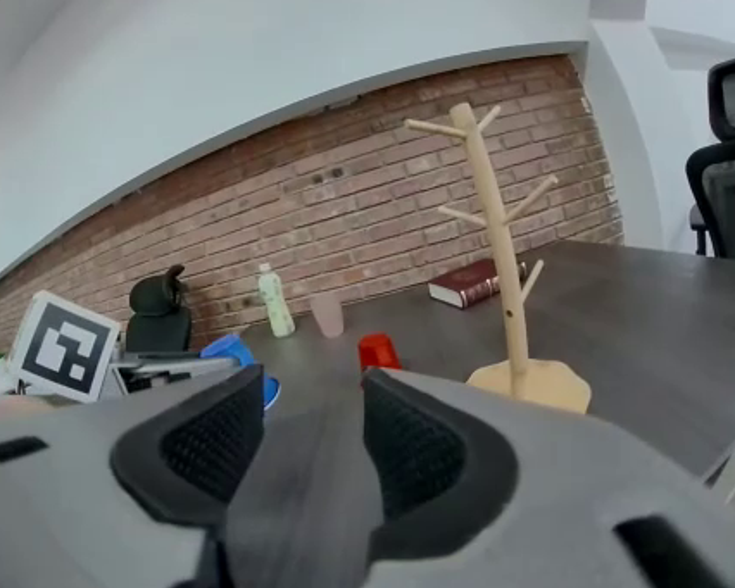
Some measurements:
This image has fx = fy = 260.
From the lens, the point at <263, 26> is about 21.2 in away.
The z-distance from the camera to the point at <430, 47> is 23.1 in.
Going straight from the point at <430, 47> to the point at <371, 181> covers 18.8 in.
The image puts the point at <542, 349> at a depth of 15.4 in.
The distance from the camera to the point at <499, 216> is 9.7 in.
